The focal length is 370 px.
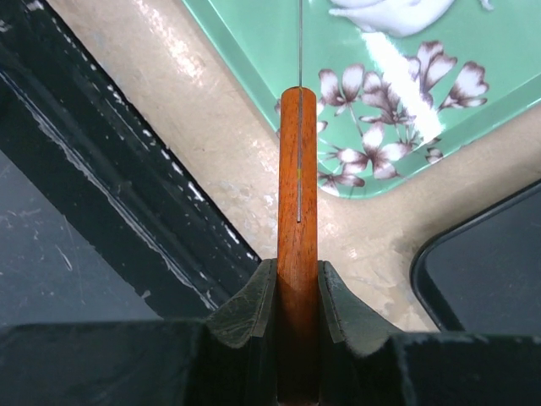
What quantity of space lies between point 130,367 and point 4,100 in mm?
338

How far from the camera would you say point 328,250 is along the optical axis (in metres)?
0.302

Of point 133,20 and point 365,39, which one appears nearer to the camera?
point 365,39

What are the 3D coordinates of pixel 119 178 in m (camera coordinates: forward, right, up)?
(0.307, -0.120, 0.020)

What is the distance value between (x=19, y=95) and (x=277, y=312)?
286 mm

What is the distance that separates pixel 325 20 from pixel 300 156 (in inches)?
6.05

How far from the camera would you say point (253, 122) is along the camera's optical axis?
0.902ft

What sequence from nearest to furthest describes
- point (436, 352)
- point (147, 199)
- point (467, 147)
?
point (436, 352) → point (467, 147) → point (147, 199)

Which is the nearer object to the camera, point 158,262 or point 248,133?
point 248,133

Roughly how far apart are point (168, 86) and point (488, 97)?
22.5cm

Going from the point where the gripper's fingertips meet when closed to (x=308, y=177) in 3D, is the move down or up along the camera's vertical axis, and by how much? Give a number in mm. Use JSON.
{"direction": "up", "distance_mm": 37}

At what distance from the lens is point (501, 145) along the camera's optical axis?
0.247 metres

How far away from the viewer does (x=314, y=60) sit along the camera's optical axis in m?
0.249

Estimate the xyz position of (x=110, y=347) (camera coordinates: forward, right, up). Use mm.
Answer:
(34, -14, -13)

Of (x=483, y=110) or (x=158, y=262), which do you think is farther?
(x=158, y=262)

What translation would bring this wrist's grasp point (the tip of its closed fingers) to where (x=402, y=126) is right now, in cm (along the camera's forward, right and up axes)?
(10.5, 8.2, 8.2)

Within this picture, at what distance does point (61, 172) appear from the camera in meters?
0.311

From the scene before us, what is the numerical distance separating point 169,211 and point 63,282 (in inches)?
5.20

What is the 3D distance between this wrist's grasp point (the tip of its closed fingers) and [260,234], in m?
0.161

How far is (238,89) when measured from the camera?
0.268m

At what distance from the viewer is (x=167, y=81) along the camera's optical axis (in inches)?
10.86

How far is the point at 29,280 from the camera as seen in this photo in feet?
1.175

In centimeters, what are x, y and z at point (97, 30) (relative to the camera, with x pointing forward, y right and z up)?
(27.3, -12.2, 12.2)

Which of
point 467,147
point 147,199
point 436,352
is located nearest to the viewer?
point 436,352

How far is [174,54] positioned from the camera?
0.268 m

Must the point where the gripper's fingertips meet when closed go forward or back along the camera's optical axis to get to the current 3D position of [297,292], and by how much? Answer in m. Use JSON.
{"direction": "back", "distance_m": 0.029}

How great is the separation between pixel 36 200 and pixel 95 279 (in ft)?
0.272
